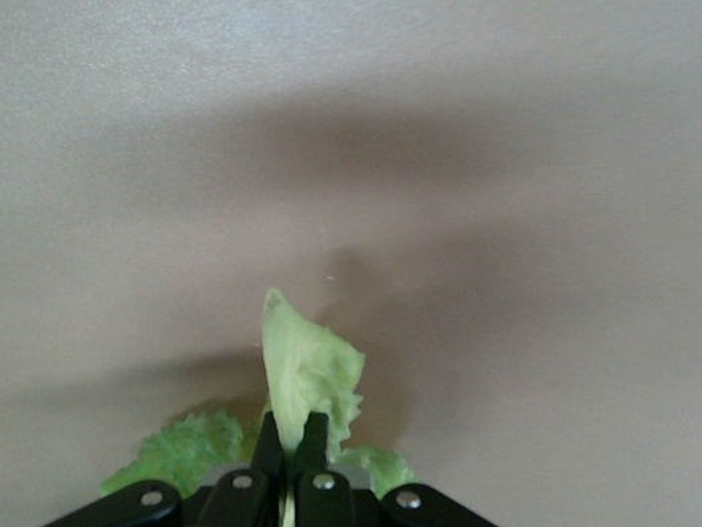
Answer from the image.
[request] Let me know whether pixel [257, 523] is farther from the camera than 24 centimeters.
[reply] No
[request] Nearer to camera: pixel [630, 490], or pixel [630, 242]?
[reply] pixel [630, 242]
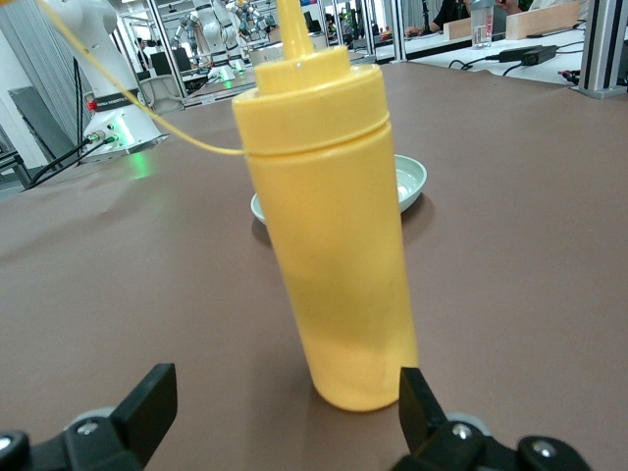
[request] Let me know whether pixel [595, 294] is farther from the camera than 18 centimeters.
[reply] Yes
[request] Nearer to camera: pixel [234, 362], or pixel [497, 111]?
[reply] pixel [234, 362]
